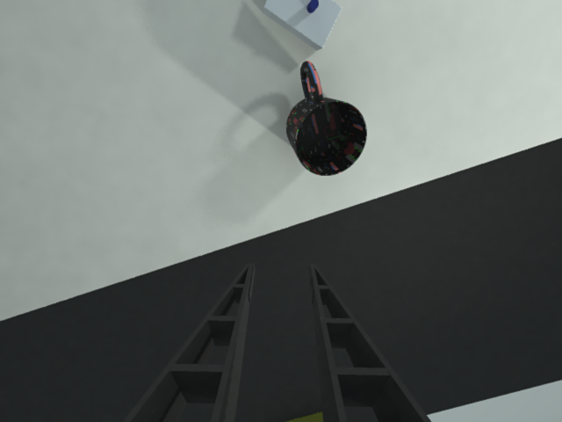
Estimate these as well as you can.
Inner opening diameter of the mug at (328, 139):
7.7 centimetres
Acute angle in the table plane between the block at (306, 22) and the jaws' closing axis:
27°
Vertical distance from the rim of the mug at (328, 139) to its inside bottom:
7.4 centimetres
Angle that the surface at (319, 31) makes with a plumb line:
90°
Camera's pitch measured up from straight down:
32°
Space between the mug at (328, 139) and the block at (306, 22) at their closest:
2.4 centimetres
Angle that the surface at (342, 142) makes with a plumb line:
1°
